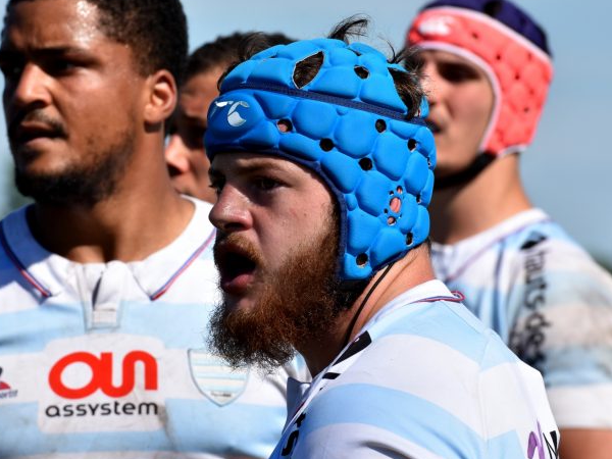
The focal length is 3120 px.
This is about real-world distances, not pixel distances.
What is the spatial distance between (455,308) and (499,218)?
5.41 metres

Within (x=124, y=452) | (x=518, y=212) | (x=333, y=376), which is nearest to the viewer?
(x=333, y=376)

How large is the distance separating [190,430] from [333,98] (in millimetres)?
2301

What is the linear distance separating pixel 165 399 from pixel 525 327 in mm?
2240

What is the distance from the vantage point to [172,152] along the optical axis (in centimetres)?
1212

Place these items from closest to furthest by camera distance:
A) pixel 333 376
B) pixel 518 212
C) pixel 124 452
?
1. pixel 333 376
2. pixel 124 452
3. pixel 518 212

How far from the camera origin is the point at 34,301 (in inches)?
368

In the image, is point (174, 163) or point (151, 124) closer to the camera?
point (151, 124)

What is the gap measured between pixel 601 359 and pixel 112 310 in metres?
2.16

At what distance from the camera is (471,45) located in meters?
12.5

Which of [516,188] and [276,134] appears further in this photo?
[516,188]

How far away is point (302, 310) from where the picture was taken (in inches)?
265

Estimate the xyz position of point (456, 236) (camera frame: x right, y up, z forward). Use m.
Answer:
(0.58, -0.03, 12.04)

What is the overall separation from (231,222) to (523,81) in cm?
597

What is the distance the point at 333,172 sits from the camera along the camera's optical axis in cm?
680

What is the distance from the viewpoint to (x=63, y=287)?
9413mm

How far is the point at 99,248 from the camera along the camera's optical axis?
9664 millimetres

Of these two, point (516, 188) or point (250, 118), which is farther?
point (516, 188)

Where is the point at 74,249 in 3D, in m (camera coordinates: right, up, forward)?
(-0.72, -0.06, 9.64)

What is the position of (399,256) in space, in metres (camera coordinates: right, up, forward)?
(0.21, -0.06, 6.89)

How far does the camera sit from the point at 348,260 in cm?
675

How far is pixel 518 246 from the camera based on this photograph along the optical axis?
11585mm

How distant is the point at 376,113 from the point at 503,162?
215 inches
